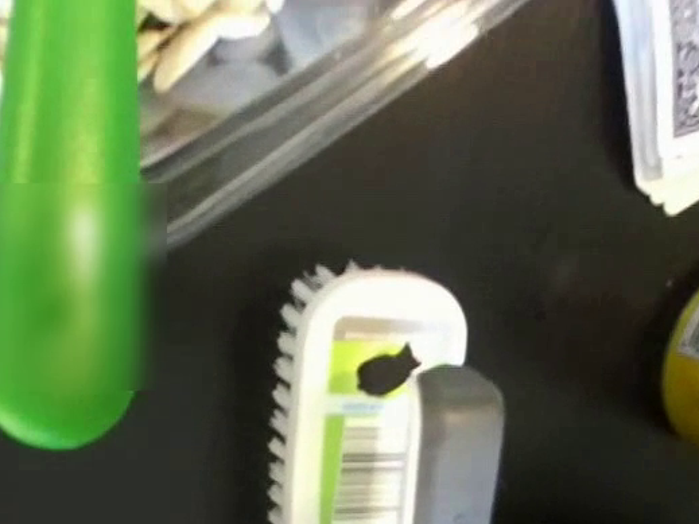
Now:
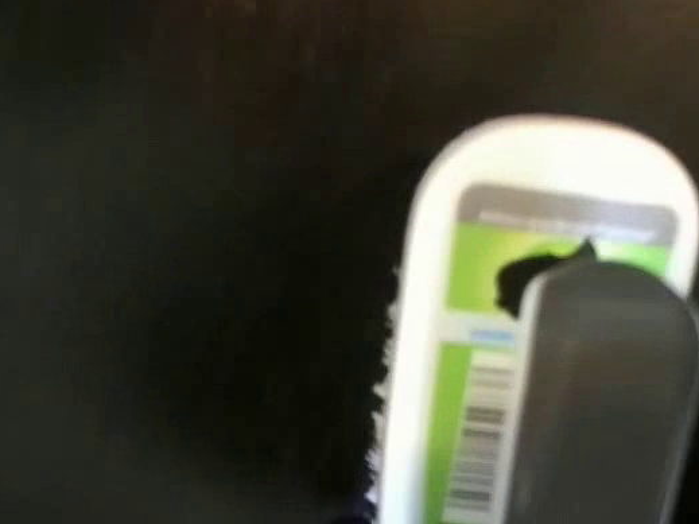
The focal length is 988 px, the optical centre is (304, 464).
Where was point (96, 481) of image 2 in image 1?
out of view
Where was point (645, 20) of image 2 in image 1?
[484, 210]
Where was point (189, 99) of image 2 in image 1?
[213, 269]
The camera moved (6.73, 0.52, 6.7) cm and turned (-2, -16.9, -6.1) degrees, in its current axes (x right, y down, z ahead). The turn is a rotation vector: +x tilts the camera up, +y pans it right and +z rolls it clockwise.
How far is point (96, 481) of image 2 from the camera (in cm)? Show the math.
In image 1: out of view, so can't triangulate
Estimated depth ≈ 17.4 cm
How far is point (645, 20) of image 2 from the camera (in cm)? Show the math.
In image 1: (484, 210)
Lens distortion: small
Corrected for the turn = (484, 210) rotated by (2, 16.9, 6.1) degrees = (848, 182)
Disparity in x = 848 − 645 = 203 px
Pixels from centre = 848 − 304 = 544 px
Depth = (focal length × move right − pixels from centre × move ahead) / disparity = (988 × 6.73 − 544 × 6.7) / 203 = (6649.24 − 3644.8) / 203 = 3004.44 / 203 = 14.8 cm
